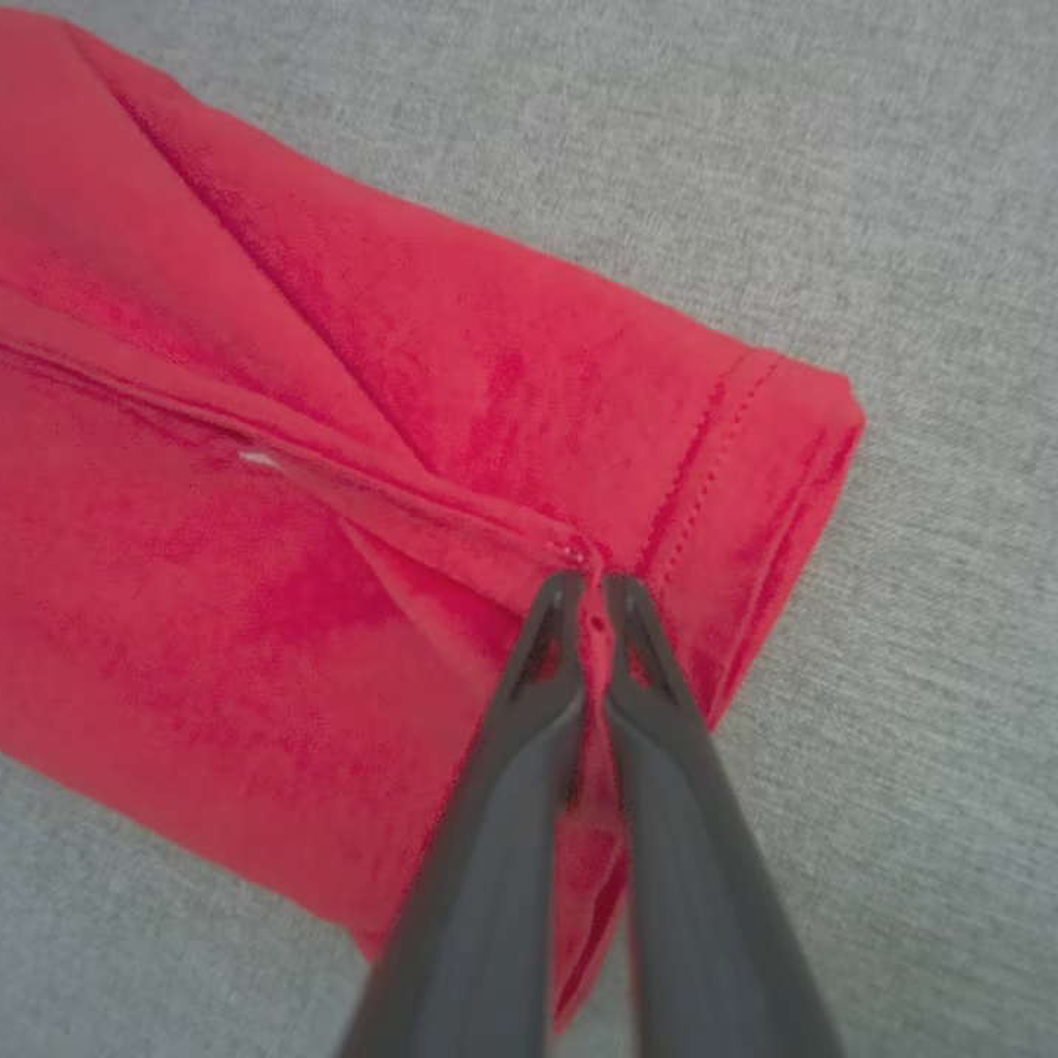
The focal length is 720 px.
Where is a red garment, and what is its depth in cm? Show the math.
Pixel: (125, 423)
Opposite edges: (11, 754), (287, 150)
Apparent size = √((287 − 11)² + (754 − 150)²) = 664 px
True size ≈ 13.3 cm
Depth = focal length × true size ÷ apparent size = 720 × 13.3 ÷ 664 = 14.4 cm
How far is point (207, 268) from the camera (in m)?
0.137
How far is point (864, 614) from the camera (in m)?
0.124
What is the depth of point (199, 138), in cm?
14.5
